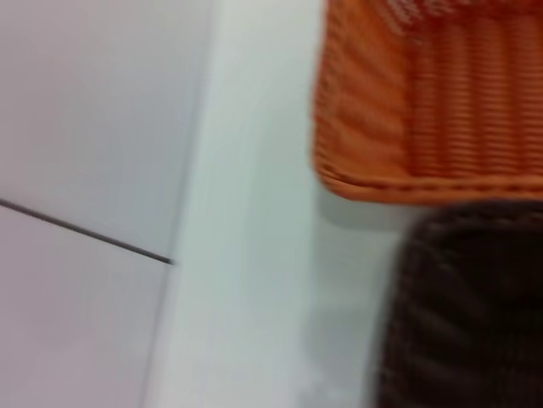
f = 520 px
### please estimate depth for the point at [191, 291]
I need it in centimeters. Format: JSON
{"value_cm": 48.5}

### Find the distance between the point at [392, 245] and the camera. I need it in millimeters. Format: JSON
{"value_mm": 391}

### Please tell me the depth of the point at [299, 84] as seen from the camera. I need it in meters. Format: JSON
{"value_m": 0.477}

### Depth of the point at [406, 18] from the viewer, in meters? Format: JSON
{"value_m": 0.407}

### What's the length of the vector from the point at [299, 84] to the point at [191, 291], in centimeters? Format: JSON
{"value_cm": 21.7}

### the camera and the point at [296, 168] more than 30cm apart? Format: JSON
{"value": true}

